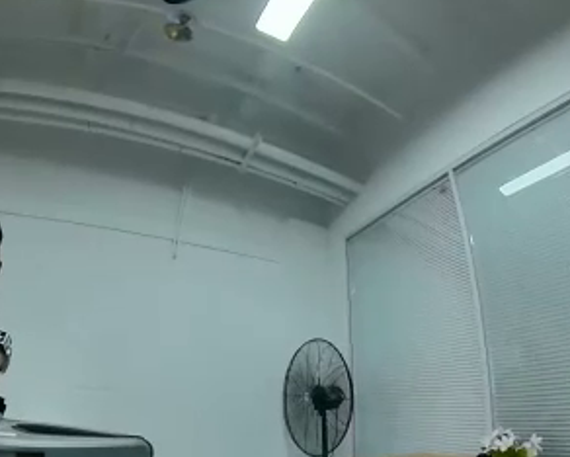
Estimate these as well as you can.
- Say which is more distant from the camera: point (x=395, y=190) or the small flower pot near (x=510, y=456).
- Point (x=395, y=190).
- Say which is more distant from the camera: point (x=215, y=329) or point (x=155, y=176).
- Point (x=155, y=176).
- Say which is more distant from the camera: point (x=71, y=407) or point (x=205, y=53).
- Point (x=205, y=53).
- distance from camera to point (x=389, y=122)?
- Approximately 2.48 m.
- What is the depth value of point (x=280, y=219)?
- Approximately 2.69 m.
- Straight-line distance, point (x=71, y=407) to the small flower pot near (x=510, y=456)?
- Approximately 2.26 m.
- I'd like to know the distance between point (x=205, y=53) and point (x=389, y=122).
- Approximately 1.63 m.
